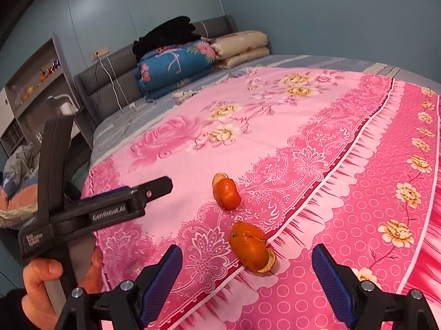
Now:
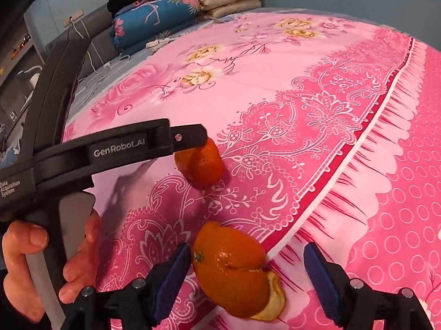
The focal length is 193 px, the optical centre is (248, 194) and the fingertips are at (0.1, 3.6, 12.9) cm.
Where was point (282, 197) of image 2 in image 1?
[276, 213]
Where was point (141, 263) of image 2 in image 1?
[193, 250]
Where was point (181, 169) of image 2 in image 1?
[216, 199]
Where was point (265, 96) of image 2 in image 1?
[269, 152]
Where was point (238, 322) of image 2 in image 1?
[250, 276]
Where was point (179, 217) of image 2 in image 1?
[217, 225]
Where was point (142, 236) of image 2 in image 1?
[193, 235]
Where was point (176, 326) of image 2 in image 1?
[213, 282]
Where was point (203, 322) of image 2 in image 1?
[230, 277]
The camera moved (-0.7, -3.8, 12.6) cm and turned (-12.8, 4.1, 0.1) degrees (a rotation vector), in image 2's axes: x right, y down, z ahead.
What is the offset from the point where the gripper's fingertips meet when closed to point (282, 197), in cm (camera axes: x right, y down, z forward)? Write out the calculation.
Match in image 1: (276, 213)
Lens distortion: small
Corrected for the turn = (276, 213) rotated by (12.8, -4.1, -0.1) degrees = (262, 170)
Shift in y = 170 - 197 = -27 px
Pixels from centre = 170 - 194 = -24 px
Depth = (focal length * move down - pixels from centre * move ahead) / shift = (193 * (-3.8) - (-24) * 12.6) / (-27) = (-733.4 - (-302.4)) / (-27) = -431 / (-27) = 16.0 cm
Right of the camera = (x - centre x) * depth / focal length = (282 - 248) * 16.0 / 193 = 2.8 cm
Down from the camera = (y - centre y) * depth / focal length = (197 - 194) * 16.0 / 193 = 0.2 cm
From the fingertips = (right, down, depth) - fingertips = (2.8, 0.2, 16.0) - (0.1, 3.6, 12.9) = (2.7, -3.4, 3.1) cm
Between the fingers? no
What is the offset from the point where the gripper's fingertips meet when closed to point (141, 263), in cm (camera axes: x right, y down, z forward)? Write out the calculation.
Match in image 1: (193, 250)
Lens distortion: too large to triangulate
Depth by eye ≈ 13.8 cm
Right of the camera ≈ -9.0 cm
Down from the camera ≈ 5.9 cm
From the fingertips = (right, down, depth) - fingertips = (-9.0, 5.9, 13.8) - (0.1, 3.6, 12.9) = (-9.1, 2.3, 0.9) cm
Between the fingers? no
